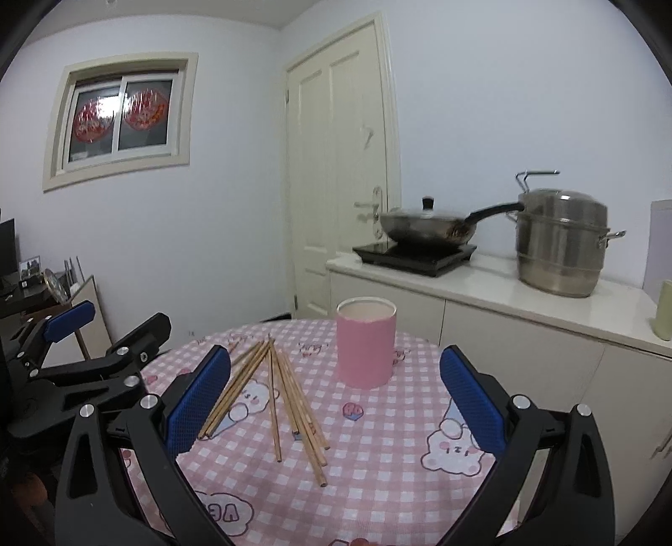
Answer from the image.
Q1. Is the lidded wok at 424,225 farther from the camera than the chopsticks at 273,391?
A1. yes

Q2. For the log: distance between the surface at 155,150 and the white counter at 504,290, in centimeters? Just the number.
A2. 185.2

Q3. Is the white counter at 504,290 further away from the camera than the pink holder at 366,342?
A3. yes

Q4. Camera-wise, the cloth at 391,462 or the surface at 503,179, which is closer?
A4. cloth at 391,462

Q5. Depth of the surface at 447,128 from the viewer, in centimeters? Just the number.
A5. 85.2

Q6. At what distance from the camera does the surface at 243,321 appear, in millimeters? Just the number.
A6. 1780

